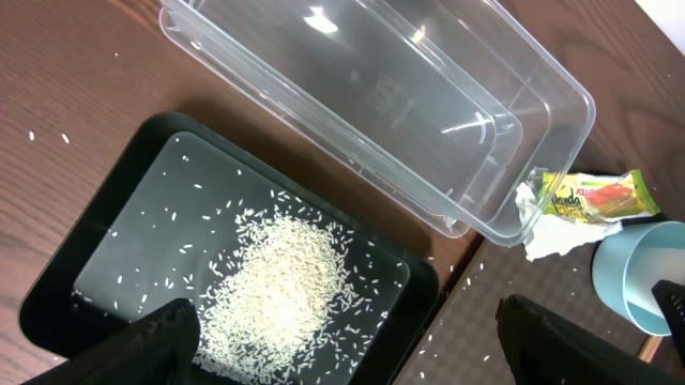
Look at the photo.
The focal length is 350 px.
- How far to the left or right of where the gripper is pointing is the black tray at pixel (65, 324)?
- 21.0 centimeters left.
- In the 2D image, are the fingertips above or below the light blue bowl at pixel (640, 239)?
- Below.
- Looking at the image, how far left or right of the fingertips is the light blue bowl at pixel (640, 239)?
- 29.7 centimeters right.
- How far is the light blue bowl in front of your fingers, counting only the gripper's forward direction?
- 21.9 centimeters.
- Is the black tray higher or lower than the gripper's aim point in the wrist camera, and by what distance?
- 13.1 centimeters down.
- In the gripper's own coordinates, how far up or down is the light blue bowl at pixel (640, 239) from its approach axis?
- 12.1 centimeters down.
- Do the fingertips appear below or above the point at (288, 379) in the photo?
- Above.
